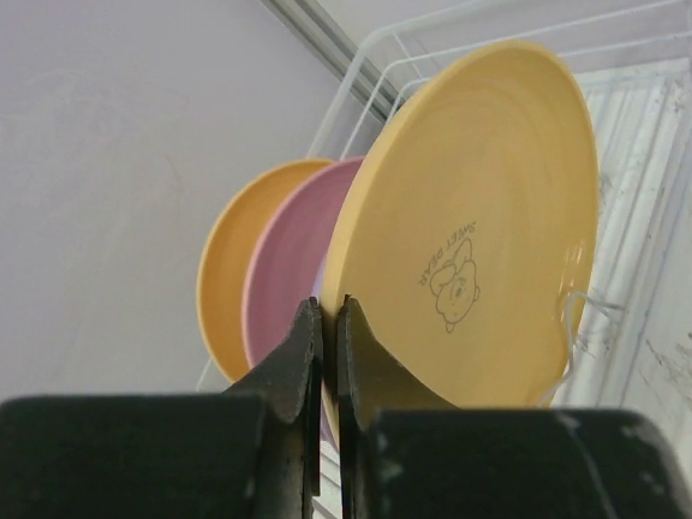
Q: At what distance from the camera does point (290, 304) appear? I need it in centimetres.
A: 31.8 centimetres from the camera.
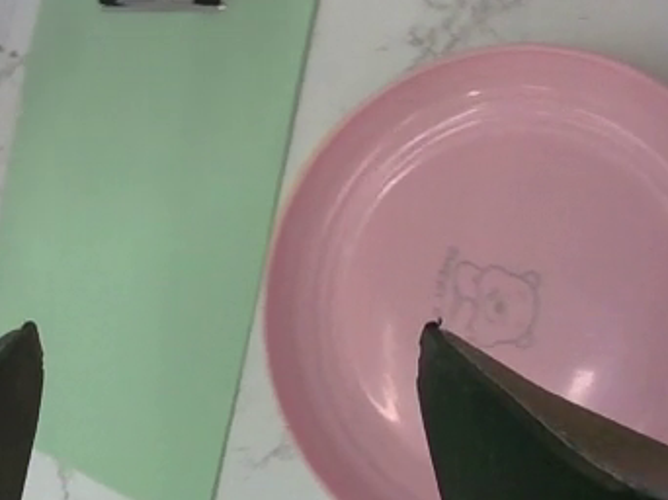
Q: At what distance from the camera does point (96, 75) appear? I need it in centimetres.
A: 46.5 centimetres from the camera.
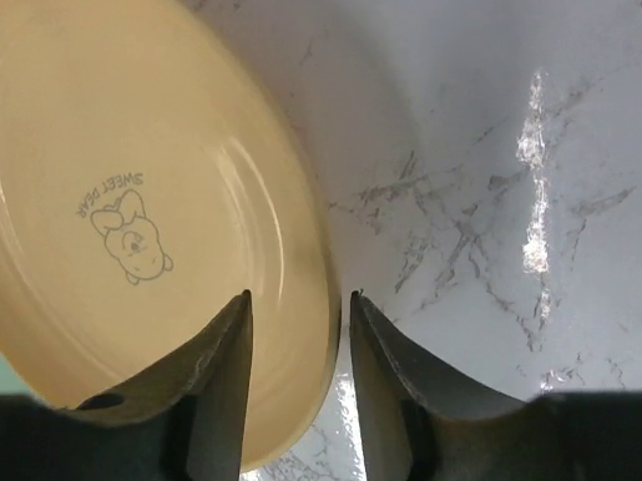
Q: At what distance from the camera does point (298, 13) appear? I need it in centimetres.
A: 15.4 centimetres from the camera.
